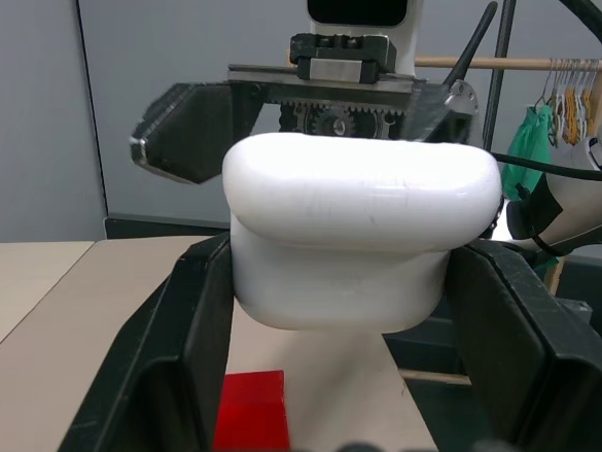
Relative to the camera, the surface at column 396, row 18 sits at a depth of 14.8 centimetres.
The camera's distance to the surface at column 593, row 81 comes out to 81.3 centimetres.
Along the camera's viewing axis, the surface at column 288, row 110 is 15.0 centimetres out.
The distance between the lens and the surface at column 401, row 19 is 14.9 centimetres.
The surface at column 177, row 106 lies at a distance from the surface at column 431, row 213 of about 6.7 centimetres.
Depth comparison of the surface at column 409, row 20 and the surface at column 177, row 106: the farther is the surface at column 409, row 20.
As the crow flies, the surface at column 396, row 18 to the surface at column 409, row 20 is 0.5 centimetres.
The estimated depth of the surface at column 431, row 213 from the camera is 7.0 centimetres.
